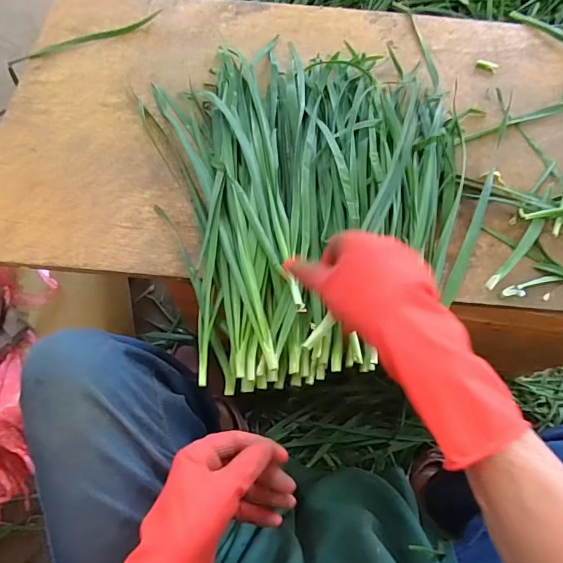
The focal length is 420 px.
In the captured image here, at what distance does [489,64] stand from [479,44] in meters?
0.046

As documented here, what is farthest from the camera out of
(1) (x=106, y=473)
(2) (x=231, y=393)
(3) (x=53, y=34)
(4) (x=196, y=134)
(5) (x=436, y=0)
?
(5) (x=436, y=0)

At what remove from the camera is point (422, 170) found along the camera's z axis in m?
0.492

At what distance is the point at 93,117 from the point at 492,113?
1.676ft

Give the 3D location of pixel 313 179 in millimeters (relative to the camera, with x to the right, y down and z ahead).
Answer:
(36, -114, 469)

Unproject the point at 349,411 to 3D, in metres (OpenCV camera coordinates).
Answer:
(0.112, 0.214, 0.691)

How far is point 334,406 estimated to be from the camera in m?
0.694

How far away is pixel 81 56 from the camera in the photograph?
0.561m

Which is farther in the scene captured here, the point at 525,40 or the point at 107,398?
the point at 525,40

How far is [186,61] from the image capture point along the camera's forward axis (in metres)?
0.570

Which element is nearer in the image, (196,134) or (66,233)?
(66,233)

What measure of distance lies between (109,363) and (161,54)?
0.439 metres

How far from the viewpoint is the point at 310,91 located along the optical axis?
0.529 m

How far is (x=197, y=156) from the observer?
0.474m

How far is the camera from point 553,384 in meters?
0.743

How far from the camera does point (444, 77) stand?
57.4cm

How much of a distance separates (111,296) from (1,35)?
3.211 ft

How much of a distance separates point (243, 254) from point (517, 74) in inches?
18.86

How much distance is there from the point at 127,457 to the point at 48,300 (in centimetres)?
31.5

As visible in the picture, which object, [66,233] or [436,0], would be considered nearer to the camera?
[66,233]

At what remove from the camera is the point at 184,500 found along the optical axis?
0.912 feet

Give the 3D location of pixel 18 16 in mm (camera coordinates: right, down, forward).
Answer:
(-696, -700, 1113)

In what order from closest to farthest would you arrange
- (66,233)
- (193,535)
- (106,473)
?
(193,535) → (106,473) → (66,233)
